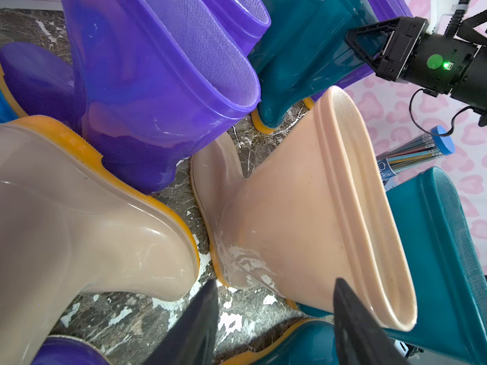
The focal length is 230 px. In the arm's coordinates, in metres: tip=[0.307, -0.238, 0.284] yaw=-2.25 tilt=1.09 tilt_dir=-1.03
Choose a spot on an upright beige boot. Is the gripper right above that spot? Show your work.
Upright beige boot: pixel (309, 204)
Spot straight below the gripper: (167, 296)
Offset right in the image ≈ 0.058 m
Offset up in the image ≈ 0.057 m
Image right, in the arm's axes = (cos(yaw), sin(yaw)) = (cos(-2.25), sin(-2.25)) = (-0.628, -0.778)
Image up, in the arm's axes = (-sin(yaw), cos(yaw)) = (0.778, -0.628)
Move = offset right × image right + offset up × image up = 0.058 × (-0.628, -0.778) + 0.057 × (0.778, -0.628) = (0.008, -0.081) m
New position = tip + move = (0.307, -0.238) + (0.008, -0.081) = (0.315, -0.319) m
Distance to move = √(0.008² + (-0.081)²) = 0.081 m
Lined up (within 0.02 m)? 0.081 ≥ 0.02, so no
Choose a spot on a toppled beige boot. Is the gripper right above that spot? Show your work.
Toppled beige boot: pixel (44, 221)
Spot straight below the gripper: (167, 296)
Offset right in the image ≈ -0.111 m
Offset up in the image ≈ 0.043 m
Image right, in the arm's axes = (cos(yaw), sin(yaw)) = (cos(-2.25), sin(-2.25)) = (-0.628, -0.778)
Image up, in the arm's axes = (-sin(yaw), cos(yaw)) = (0.778, -0.628)
Move = offset right × image right + offset up × image up = -0.111 × (-0.628, -0.778) + 0.043 × (0.778, -0.628) = (0.103, 0.059) m
New position = tip + move = (0.307, -0.238) + (0.103, 0.059) = (0.410, -0.179) m
Distance to move = √(0.103² + 0.059²) = 0.119 m
Lined up (within 0.02 m)? 0.119 ≥ 0.02, so no
